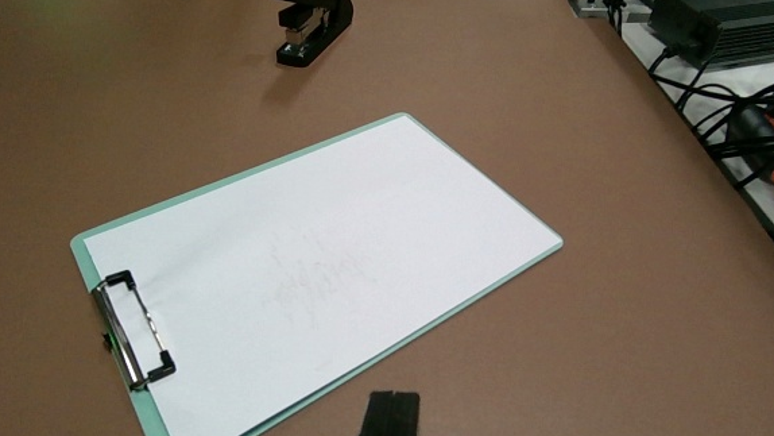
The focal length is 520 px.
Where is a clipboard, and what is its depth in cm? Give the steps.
Position in the image: (285, 274)
Edges: (117, 363), (518, 204)
Size in pixels = sqrt((518 - 117)^2 + (363 - 204)^2) = 431 px
True size: about 31.0 cm
Depth = focal length * true size / size in pixels = 520 * 31.0 / 431 = 37.4 cm
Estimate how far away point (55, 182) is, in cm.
43.4
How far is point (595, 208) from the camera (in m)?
0.443
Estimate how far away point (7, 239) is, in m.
0.387
